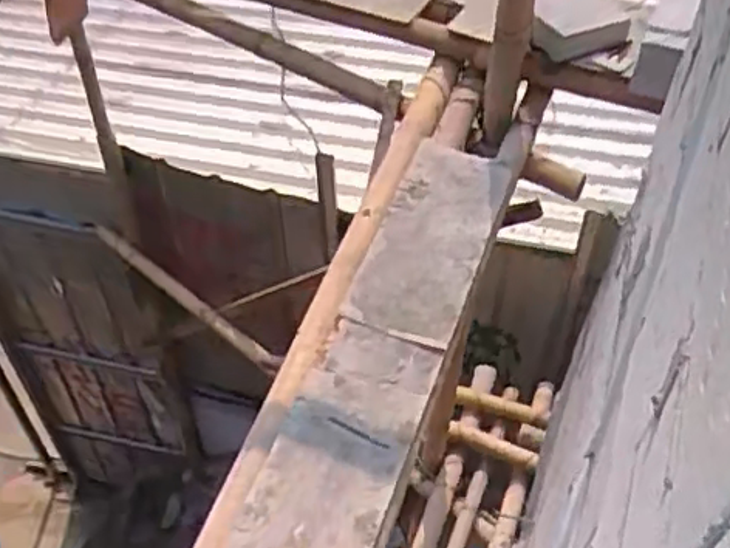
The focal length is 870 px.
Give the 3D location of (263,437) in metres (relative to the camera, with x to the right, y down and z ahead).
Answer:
(-0.186, 0.304, 1.607)

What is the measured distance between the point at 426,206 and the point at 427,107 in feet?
1.223

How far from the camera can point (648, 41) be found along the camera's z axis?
6.324ft

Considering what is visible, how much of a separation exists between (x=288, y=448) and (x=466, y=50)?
114.3cm

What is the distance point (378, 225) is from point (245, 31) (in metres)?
1.067

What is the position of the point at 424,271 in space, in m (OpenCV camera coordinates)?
(0.126, -0.002, 1.808)

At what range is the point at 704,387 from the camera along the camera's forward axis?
72.4 centimetres

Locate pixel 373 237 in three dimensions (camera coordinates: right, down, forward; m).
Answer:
(0.021, -0.075, 1.890)

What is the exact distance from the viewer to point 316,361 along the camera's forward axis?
1.678 meters

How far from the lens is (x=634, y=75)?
203.4cm

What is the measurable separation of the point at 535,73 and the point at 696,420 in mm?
1555

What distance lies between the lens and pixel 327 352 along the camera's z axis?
170.1 centimetres

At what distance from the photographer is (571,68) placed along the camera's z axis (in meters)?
2.108

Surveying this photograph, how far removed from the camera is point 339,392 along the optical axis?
160.9 cm

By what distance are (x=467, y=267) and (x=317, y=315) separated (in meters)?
0.325

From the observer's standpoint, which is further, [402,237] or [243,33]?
[243,33]

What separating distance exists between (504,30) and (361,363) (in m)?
0.938

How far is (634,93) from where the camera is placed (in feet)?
6.627

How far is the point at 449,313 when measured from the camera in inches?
66.44
